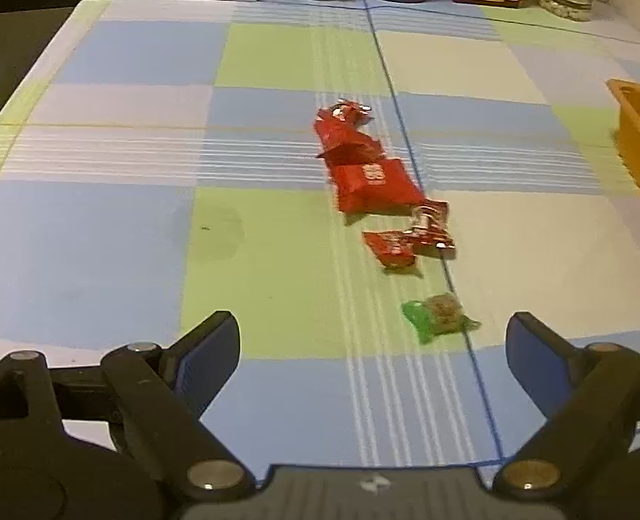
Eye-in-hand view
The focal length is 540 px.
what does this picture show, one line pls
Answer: A gripper's view of small wrapped packets, mostly red, lying on a checked tablecloth.
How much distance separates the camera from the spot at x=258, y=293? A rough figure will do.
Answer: about 34 centimeters
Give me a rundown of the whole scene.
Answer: A black gripper with two open fingers faces a table covered in a pastel checked cloth. A cluster of shiny red packets sits near the middle, with a green-wrapped piece closer to the gripper. Part of a yellow-orange container shows at the right edge, and a few other items are cut off along the top.
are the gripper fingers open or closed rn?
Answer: The fingers are open, with a wide gap between them.
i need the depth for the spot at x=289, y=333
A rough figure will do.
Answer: about 33 centimeters
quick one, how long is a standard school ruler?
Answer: About 30 cm (12 inches).
